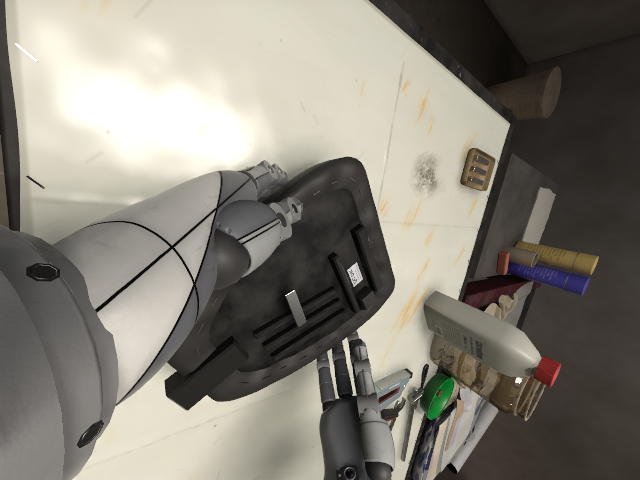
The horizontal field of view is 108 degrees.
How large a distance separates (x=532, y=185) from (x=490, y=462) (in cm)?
279.4

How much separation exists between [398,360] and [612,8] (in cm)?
253.7

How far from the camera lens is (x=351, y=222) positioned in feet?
0.902

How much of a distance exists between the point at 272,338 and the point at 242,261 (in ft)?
0.631

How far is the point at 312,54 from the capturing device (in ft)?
0.856

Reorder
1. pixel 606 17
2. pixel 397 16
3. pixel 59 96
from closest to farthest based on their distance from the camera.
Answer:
pixel 59 96 < pixel 397 16 < pixel 606 17

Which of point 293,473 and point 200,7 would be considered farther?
point 293,473

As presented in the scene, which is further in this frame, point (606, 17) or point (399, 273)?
point (606, 17)

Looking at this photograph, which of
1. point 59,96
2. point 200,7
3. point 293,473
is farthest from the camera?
point 293,473

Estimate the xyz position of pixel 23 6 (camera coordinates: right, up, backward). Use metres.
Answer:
(-0.192, 0.151, -0.151)

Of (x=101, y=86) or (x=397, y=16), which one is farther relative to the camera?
(x=397, y=16)

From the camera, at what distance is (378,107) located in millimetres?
331

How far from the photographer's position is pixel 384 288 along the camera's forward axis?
0.334 m

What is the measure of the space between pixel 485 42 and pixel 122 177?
2399mm

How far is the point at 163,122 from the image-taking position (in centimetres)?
20.5

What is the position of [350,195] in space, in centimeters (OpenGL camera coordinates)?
(3.4, 5.0, -26.4)

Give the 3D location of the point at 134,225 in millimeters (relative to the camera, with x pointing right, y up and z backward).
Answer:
(-48, 4, -61)

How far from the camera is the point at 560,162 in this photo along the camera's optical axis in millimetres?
1888

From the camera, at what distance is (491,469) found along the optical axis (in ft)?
7.293

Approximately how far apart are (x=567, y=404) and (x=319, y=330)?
2.740 meters

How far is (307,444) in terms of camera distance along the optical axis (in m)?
0.434

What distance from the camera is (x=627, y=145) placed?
1620 mm

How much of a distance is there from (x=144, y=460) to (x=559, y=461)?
3029 millimetres
